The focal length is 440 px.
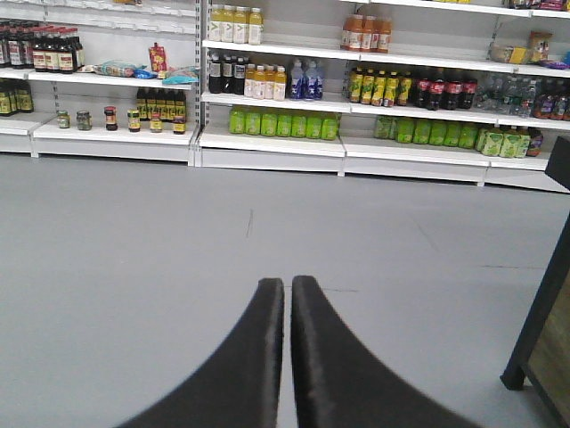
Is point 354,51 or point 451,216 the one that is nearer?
point 451,216

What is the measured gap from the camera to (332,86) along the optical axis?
113.56 inches

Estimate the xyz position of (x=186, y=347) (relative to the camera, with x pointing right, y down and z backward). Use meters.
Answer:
(-0.296, 0.455, -1.365)

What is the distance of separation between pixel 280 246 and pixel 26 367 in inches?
40.38

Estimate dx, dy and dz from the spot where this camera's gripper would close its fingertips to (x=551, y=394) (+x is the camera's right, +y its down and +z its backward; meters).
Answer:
(0.688, 0.469, -1.012)

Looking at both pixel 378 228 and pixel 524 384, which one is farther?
pixel 378 228

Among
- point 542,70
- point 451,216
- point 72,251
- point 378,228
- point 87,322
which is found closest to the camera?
point 87,322

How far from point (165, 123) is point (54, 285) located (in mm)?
1432

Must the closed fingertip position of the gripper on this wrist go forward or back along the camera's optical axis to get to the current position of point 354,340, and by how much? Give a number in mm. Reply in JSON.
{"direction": "back", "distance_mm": 36}

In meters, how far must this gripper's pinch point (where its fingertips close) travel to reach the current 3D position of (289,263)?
1.723

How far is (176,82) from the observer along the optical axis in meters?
2.556

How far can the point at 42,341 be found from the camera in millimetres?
1340

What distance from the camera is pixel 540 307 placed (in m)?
1.200

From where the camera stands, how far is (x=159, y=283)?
5.386 ft

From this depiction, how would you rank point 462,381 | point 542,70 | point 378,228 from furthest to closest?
point 542,70, point 378,228, point 462,381

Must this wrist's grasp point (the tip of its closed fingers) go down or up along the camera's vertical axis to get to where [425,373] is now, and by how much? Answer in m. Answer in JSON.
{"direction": "down", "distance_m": 0.497}

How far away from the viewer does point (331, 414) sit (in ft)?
0.200

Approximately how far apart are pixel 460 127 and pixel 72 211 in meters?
2.303

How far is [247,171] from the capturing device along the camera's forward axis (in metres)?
2.688

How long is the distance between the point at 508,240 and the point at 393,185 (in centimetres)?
73.5

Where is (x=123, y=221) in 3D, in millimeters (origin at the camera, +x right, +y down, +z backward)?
(-730, 101, -2031)

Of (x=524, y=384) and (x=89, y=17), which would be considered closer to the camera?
(x=524, y=384)

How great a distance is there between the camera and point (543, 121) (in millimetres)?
2683

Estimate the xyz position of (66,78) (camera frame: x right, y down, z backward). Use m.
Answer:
(-1.208, -0.675, -2.489)

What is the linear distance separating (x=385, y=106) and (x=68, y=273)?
1939mm

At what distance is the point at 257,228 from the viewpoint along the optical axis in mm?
2073

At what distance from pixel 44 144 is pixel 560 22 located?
3211 mm
